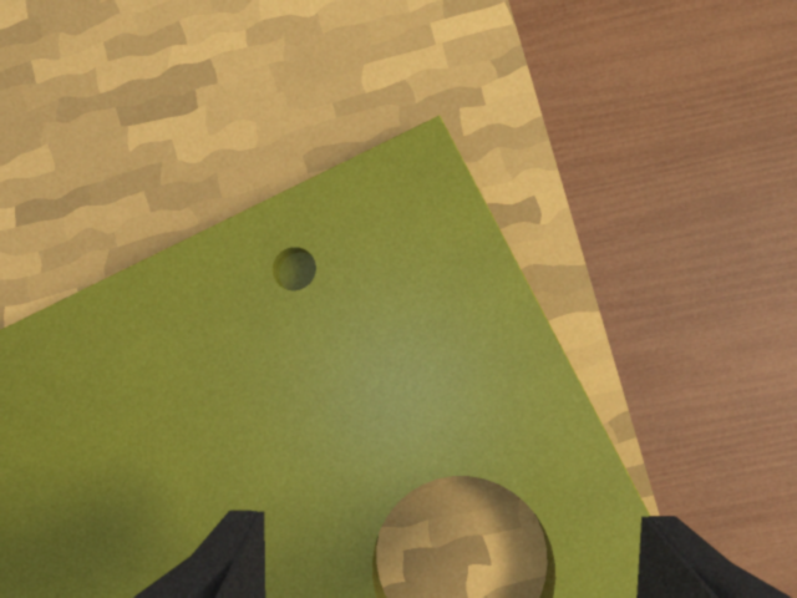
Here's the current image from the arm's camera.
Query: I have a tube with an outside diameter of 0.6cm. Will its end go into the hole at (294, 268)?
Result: Yes.
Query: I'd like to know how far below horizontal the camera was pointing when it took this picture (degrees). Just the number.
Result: 82
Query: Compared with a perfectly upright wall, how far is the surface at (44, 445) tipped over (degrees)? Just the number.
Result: 90
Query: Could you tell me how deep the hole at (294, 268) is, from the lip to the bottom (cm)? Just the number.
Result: 0.8
